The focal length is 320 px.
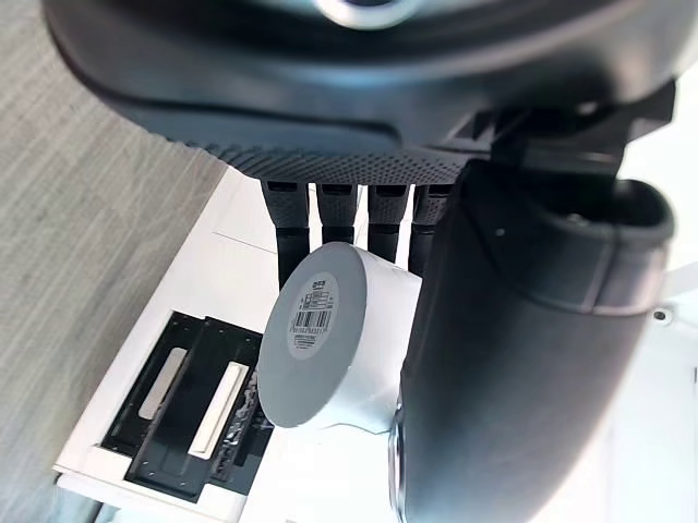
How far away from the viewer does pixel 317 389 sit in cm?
9.7

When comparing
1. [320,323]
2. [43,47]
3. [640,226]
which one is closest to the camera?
[640,226]

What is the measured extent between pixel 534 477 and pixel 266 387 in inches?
3.62

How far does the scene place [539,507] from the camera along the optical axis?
60mm

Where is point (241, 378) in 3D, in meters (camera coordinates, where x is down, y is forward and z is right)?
(0.329, 1.052, -0.402)

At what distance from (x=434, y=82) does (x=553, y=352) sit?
4.1cm

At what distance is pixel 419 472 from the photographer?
0.07 meters

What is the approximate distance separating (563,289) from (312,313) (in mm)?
86

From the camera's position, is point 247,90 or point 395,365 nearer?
point 247,90

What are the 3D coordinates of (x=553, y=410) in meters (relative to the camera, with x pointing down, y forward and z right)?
(0.020, 0.050, 0.029)

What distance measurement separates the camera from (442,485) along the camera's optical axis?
6.2 centimetres

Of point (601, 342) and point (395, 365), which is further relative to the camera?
point (395, 365)

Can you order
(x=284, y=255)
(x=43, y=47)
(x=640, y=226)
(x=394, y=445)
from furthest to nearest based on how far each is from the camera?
(x=43, y=47) → (x=284, y=255) → (x=394, y=445) → (x=640, y=226)

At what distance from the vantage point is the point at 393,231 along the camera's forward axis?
0.15 meters

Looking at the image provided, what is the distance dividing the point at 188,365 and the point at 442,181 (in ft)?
3.82

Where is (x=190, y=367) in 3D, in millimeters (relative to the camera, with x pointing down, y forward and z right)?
(292, 1044, -564)

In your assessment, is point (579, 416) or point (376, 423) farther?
point (376, 423)

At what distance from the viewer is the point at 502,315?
0.05m

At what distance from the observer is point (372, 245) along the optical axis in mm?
160

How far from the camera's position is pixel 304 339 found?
4.44 inches

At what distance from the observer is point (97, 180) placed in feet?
3.14

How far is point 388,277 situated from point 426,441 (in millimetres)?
59

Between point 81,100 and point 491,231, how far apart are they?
118.0 cm
